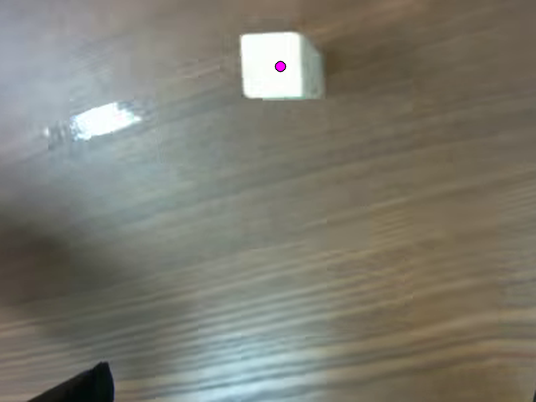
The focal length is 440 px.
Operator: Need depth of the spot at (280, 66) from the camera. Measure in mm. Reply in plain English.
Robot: Close to 219 millimetres.
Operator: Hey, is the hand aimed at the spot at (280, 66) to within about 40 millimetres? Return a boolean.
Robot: false
